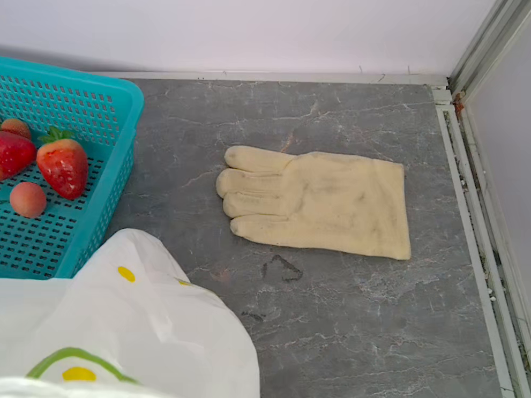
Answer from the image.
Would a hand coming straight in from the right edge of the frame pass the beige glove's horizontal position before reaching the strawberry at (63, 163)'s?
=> Yes.
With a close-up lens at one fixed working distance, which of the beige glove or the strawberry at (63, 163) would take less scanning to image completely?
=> The strawberry.
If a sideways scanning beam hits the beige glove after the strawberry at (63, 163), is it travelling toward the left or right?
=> Right.
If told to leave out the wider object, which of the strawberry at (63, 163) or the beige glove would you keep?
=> The strawberry.
